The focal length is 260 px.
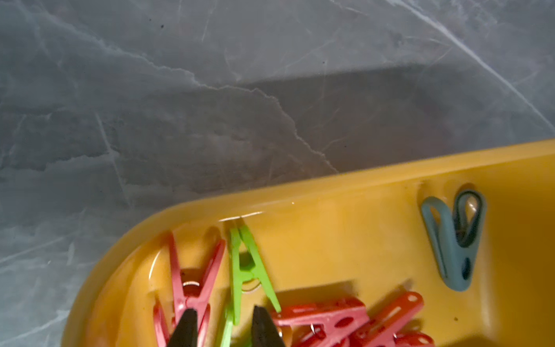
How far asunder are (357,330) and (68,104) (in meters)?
0.203

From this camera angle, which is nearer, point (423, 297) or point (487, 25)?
point (423, 297)

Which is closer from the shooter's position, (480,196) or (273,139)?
(273,139)

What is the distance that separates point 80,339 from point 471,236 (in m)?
0.213

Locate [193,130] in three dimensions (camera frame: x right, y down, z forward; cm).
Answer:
(-4.8, -2.3, 14.4)

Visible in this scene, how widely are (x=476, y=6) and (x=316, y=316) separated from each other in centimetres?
22.2

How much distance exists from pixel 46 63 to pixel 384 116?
201 millimetres

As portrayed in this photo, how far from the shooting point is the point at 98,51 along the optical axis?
127 mm

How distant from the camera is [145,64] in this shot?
0.135m

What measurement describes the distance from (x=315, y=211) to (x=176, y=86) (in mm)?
106

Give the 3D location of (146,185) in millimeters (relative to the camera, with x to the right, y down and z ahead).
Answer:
(-73, 6, 136)

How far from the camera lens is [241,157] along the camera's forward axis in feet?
0.504

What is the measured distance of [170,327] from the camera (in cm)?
13.3

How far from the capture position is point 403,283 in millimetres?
184

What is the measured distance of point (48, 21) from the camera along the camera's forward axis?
119 millimetres

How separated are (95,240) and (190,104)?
0.088 meters

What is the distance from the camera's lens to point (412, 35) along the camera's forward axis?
192 millimetres

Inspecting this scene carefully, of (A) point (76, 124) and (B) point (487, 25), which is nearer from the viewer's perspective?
(A) point (76, 124)

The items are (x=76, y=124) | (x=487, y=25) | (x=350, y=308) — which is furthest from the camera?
(x=487, y=25)

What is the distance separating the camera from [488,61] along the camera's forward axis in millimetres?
212

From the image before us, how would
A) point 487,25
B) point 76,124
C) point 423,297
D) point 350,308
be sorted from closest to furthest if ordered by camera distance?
point 76,124 < point 350,308 < point 423,297 < point 487,25

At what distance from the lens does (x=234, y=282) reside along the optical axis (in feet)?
0.465

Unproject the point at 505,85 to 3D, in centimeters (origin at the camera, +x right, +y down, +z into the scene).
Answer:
(15.6, -5.8, 21.7)
